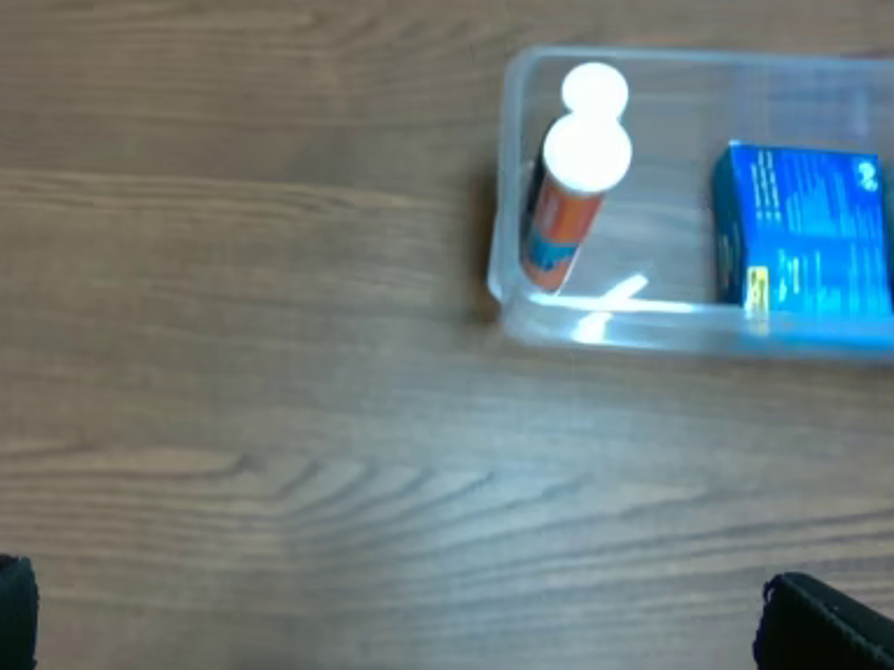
Query: how to center the jaws on the container at (715, 99)? left or right, up or down, how much
No need to be exact.
Result: right 163 millimetres / up 10 millimetres
Query: How does the arm need to move the fingertips, in the gripper frame, to reach the white cap at (596, 94)? No need to be exact.
Result: right 88 millimetres / up 20 millimetres / forward 275 millimetres
Query: how far ahead along the gripper direction is the container at (715, 99)
No need to be exact.
Result: 329 millimetres
Query: how far are the fingertips from the blue box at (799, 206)? No need to be exact.
Result: 393 millimetres
